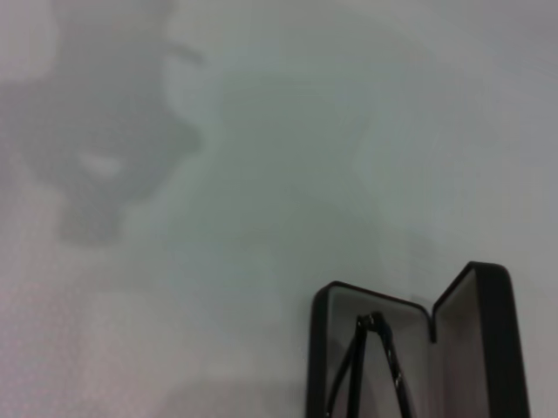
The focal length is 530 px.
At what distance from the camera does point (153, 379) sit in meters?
0.214

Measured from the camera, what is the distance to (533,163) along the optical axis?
1.221ft

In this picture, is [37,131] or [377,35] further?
[377,35]

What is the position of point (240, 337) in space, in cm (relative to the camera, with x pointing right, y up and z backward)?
(-2.0, -5.6, -23.2)

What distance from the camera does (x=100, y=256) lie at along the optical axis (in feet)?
0.752

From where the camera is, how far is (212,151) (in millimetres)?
272

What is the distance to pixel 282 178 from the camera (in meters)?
0.283

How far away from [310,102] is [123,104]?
0.355 feet

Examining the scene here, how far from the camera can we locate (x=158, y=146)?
0.856 feet

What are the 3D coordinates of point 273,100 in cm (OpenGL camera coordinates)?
(-0.7, 6.3, -30.3)

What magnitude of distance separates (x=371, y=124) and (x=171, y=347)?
18.2cm

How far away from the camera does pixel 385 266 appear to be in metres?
0.281

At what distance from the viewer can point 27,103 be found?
0.245m

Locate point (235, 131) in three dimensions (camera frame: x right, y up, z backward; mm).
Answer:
(-26, 43, -284)

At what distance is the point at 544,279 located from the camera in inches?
12.74

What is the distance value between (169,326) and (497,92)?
30.3 centimetres

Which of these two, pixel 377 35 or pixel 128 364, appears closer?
pixel 128 364

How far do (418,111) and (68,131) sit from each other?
0.704ft

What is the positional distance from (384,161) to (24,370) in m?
0.216

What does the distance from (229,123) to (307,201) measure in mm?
59

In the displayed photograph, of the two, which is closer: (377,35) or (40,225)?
(40,225)
